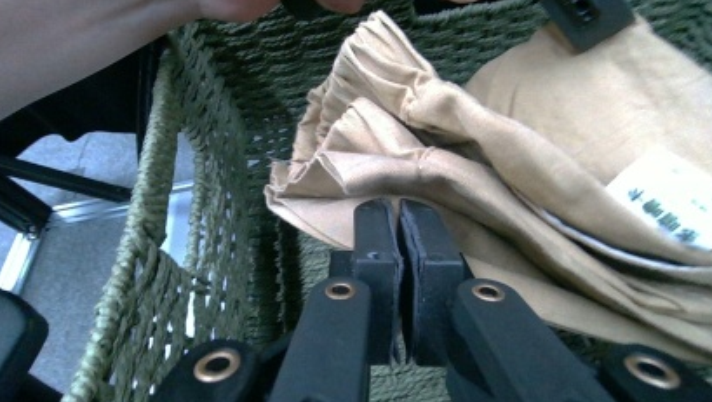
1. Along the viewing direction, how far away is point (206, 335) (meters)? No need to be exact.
0.18
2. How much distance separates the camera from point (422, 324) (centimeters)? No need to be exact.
8
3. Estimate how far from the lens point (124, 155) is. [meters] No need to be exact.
1.33
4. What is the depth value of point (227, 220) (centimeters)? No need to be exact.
22
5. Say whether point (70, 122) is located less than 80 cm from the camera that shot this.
nope
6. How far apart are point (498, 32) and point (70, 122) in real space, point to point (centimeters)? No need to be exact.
127
